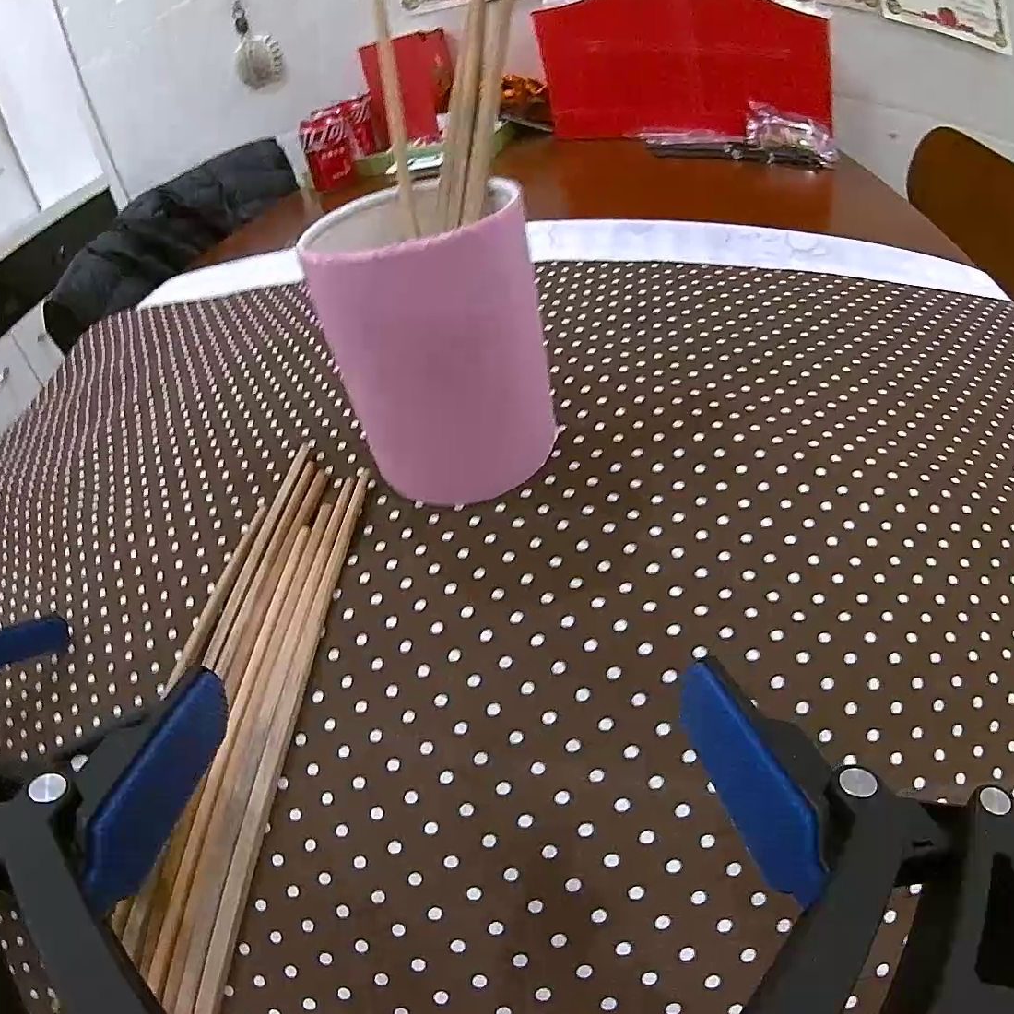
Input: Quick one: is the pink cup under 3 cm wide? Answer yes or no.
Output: No
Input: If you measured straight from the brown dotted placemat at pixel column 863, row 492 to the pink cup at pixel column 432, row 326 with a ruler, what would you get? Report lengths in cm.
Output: Approx. 17.7 cm
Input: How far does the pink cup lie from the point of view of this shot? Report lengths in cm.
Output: Approx. 17.3 cm
